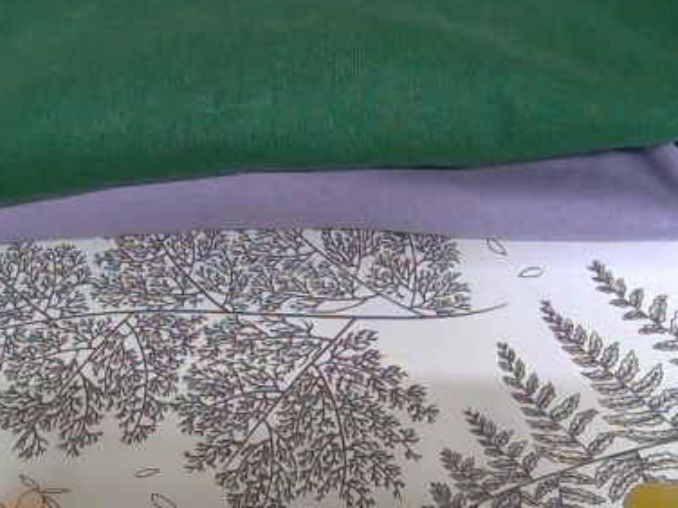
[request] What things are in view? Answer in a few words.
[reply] Green fabric, light purple fabric, plant-patterned white surface
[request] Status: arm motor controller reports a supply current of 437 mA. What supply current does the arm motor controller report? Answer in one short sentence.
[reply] The arm motor controller reports a supply current of 437 mA.
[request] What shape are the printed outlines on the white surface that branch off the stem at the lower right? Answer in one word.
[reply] Leaf-shaped
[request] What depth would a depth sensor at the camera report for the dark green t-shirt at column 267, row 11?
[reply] about 19.4 cm
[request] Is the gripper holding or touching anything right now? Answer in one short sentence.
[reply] No, the gripper does not appear to be holding anything.
